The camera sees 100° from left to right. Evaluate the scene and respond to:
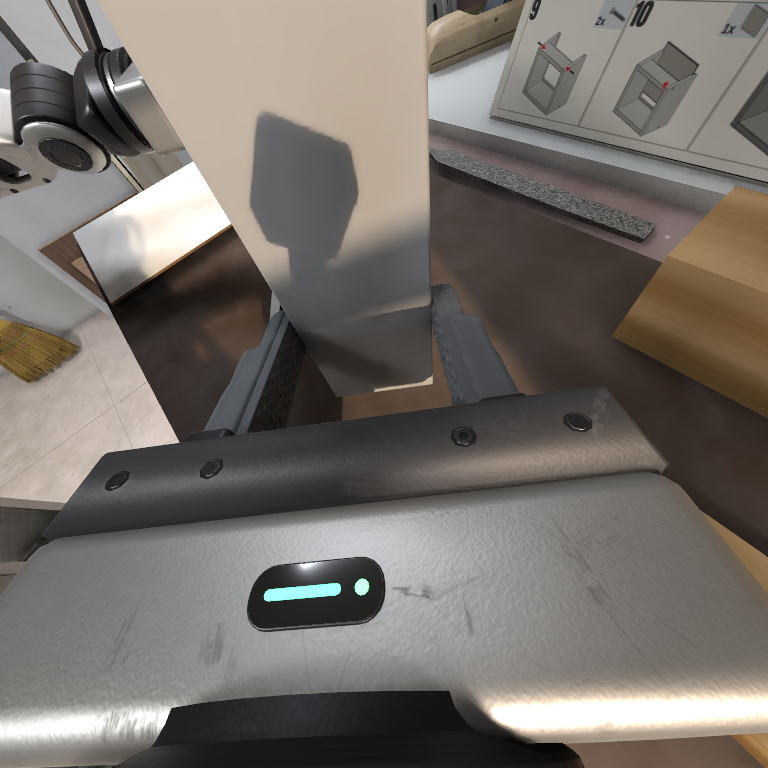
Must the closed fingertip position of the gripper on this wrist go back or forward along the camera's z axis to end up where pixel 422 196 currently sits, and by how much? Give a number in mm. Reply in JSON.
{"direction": "back", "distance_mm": 56}

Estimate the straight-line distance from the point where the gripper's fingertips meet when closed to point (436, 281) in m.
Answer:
0.160

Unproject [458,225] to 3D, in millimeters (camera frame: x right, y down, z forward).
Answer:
(73, -156, 317)

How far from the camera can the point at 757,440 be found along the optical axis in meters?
0.182

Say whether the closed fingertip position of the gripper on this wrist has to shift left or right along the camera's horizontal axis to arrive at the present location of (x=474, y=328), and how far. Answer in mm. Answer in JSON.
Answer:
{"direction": "right", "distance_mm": 40}

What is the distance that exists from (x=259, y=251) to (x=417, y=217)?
0.170 feet

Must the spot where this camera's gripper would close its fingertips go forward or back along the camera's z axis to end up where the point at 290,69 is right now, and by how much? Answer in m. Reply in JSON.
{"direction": "back", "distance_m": 0.081}

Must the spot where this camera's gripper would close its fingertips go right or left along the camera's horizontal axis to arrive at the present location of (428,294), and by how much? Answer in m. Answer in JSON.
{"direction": "right", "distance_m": 0.027}

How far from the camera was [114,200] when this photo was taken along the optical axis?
156.9cm

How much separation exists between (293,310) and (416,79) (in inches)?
3.24

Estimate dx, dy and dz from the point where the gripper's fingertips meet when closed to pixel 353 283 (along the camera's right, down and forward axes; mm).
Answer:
(-2, -6, -29)

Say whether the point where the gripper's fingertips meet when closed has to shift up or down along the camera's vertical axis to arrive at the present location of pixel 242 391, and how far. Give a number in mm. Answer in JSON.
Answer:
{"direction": "down", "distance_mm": 34}

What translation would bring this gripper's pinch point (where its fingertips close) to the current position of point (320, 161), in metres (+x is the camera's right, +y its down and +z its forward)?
(-0.008, -0.027, -0.066)

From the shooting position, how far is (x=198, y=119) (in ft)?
0.242

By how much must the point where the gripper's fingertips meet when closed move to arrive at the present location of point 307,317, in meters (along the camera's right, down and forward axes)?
(-0.023, 0.003, -0.015)

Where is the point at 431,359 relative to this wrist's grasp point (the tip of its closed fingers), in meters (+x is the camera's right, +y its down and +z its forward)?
(0.034, 0.018, 0.021)

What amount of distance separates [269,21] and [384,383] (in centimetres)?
14.6

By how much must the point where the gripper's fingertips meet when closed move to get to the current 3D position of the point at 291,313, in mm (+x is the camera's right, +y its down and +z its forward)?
(-29, 2, -18)

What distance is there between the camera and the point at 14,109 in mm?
261

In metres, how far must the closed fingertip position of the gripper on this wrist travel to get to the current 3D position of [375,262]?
0.039
